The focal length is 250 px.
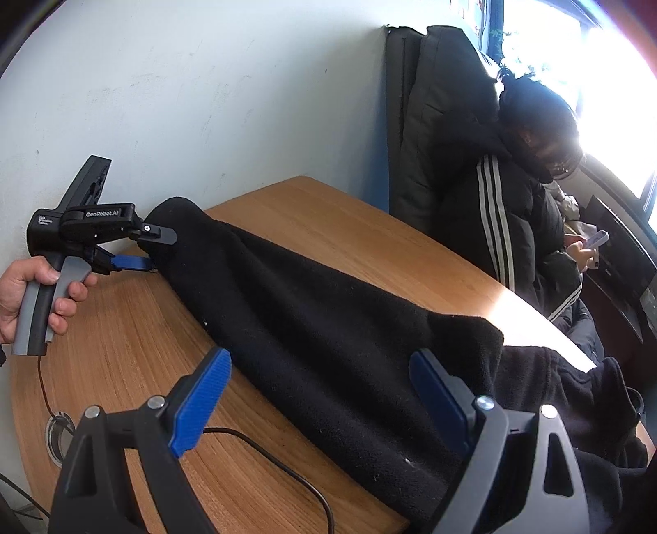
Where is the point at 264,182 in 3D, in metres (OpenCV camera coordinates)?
(-0.101, -0.178, 0.444)

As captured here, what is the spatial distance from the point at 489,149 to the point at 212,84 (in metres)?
0.46

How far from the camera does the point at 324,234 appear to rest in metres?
0.36

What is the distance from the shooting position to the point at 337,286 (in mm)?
257

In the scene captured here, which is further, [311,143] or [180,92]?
[311,143]

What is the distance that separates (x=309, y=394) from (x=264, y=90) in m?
0.43

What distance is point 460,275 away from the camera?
0.32m

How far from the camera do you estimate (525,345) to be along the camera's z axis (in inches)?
9.06

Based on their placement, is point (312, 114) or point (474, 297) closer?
point (474, 297)

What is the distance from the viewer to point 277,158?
1.412 feet

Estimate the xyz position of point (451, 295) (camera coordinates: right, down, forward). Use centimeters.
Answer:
(17.0, 2.3, 28.7)

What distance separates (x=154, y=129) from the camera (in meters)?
0.25

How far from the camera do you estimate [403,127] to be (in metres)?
0.47

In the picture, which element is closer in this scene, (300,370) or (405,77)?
(300,370)

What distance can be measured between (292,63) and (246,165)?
208 mm

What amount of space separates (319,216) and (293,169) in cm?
15.2

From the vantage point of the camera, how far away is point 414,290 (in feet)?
0.95

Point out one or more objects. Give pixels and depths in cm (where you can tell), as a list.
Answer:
- garment (329,329): 22.3 cm
- wooden table (123,349): 20.3 cm
- phone (596,239)
- thin black cable (288,468)
